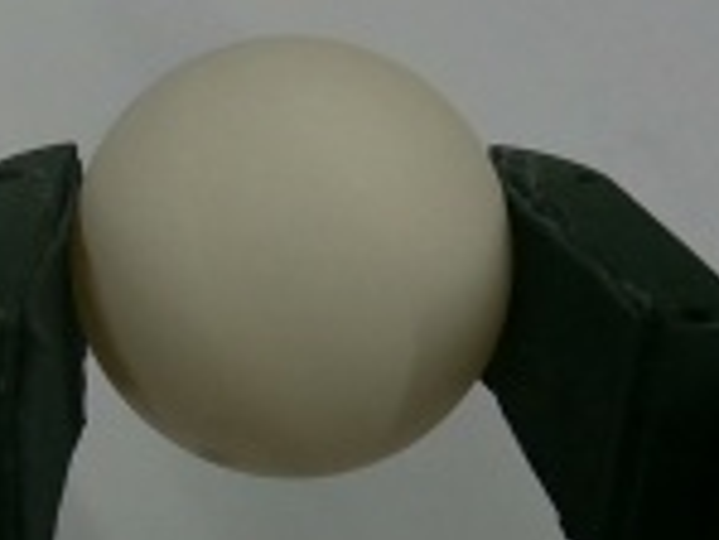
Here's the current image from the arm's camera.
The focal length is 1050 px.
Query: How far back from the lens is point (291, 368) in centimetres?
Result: Somewhere near 8.3 cm.
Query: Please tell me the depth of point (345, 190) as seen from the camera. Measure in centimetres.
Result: I'd say 8.4 cm.
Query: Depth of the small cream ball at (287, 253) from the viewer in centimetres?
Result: 8.2 cm.
